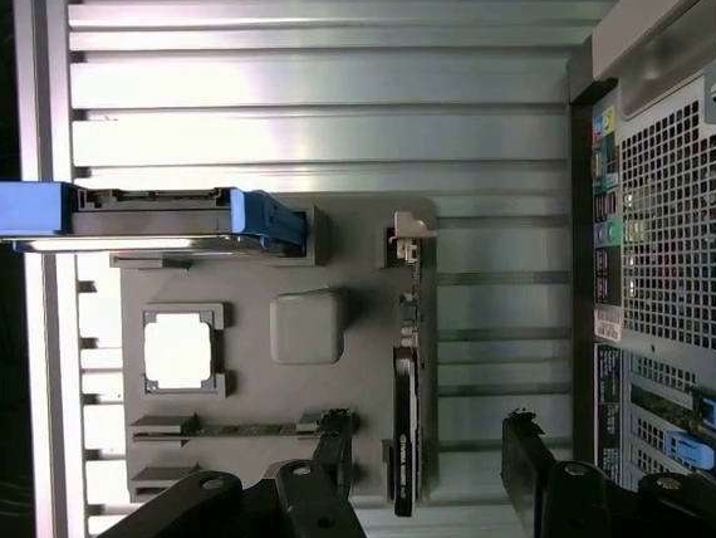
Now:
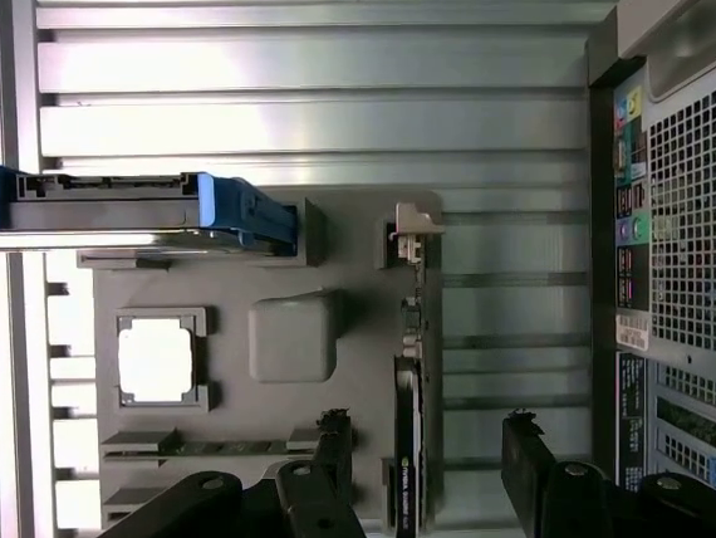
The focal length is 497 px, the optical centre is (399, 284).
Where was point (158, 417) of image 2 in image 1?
[180, 403]
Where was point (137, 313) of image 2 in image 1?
[161, 308]
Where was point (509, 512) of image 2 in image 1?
[500, 491]
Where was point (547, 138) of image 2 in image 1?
[532, 150]
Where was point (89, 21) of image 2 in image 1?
[117, 44]
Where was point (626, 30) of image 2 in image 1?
[599, 56]
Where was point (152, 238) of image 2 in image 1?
[189, 242]
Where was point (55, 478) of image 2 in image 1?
[85, 458]
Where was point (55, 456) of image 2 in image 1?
[86, 438]
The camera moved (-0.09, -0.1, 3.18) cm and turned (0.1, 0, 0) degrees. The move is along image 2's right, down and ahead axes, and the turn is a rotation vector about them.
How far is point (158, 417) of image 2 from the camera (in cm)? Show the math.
Match in image 1: (180, 403)
Lens distortion: small
Without the rotation = (180, 403) rotated by (-0.1, 0, 0) degrees = (180, 404)
Parallax in x = 180 − 158 = 22 px
Pixels from centre = 180 − 399 = -219 px
Depth = (focal length × move right − pixels from centre × move ahead) / parallax = (497 × (-0.09) − (-219) × 3.18) / 22 = (-44.73 − (-696.42)) / 22 = 651.69 / 22 = 29.6 cm
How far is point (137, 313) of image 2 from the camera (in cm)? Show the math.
Match in image 1: (161, 308)
Lens distortion: small
Without the rotation = (161, 308) rotated by (-0.1, 0, 0) degrees = (161, 309)
Parallax in x = 161 − 137 = 24 px
Pixels from centre = 161 − 399 = -238 px
Depth = (focal length × move right − pixels from centre × move ahead) / parallax = (497 × (-0.09) − (-238) × 3.18) / 24 = (-44.73 − (-756.84)) / 24 = 712.11 / 24 = 29.7 cm
